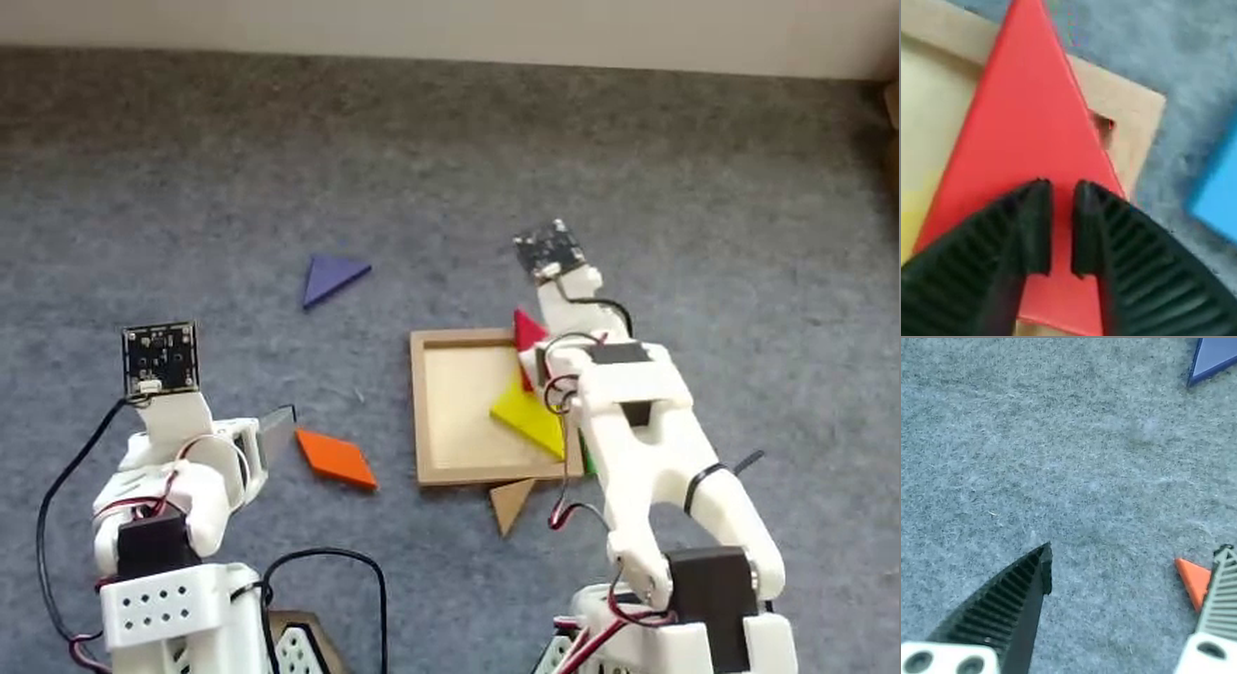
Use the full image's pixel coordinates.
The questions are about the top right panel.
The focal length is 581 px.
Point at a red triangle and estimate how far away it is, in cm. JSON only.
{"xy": [1021, 128], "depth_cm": 13.3}
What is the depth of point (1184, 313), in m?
0.089
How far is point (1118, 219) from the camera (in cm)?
11.1
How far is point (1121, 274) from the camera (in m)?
0.097
